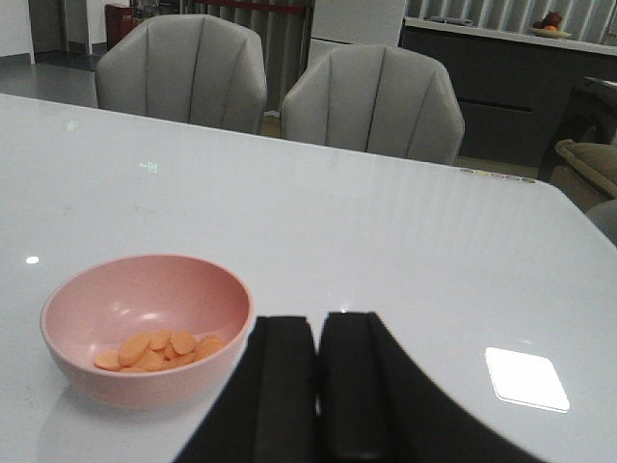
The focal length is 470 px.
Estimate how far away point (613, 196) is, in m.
1.253
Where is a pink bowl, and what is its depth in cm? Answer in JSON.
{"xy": [127, 296], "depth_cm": 37.1}
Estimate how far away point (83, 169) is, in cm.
66.9
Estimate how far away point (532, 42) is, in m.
2.778
